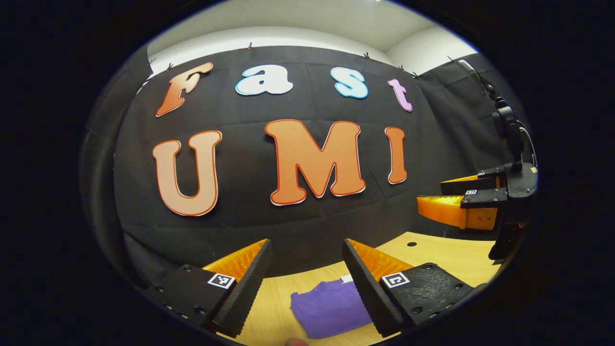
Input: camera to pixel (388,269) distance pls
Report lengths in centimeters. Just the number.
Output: 7.5
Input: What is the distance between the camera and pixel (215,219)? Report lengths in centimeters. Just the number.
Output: 43.9
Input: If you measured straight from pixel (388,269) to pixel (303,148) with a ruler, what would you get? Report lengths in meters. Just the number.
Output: 0.475
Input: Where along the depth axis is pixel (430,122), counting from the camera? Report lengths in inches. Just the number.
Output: 30.2
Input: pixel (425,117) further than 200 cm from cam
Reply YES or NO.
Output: NO
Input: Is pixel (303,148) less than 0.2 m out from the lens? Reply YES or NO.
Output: NO
